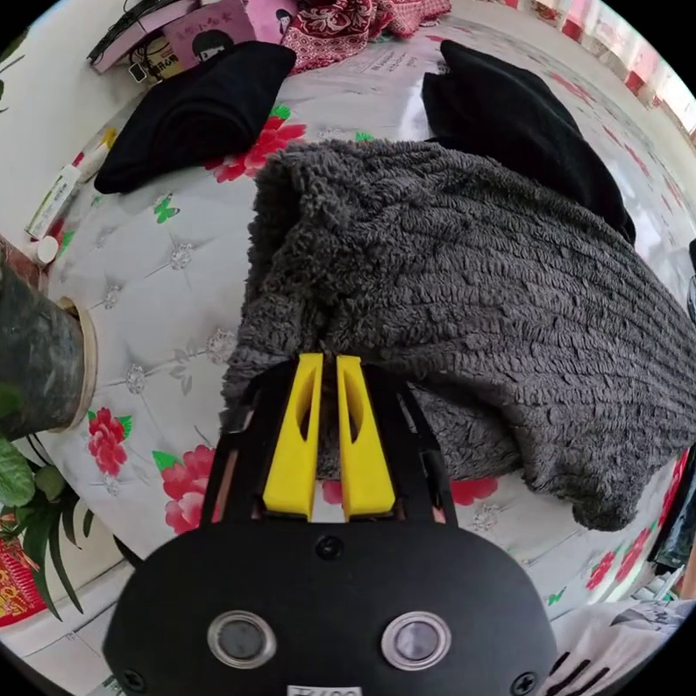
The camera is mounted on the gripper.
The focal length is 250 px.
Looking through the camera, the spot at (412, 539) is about 4.6 centimetres away.
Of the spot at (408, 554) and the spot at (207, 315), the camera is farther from the spot at (207, 315).
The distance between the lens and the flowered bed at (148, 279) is 21.4 centimetres.
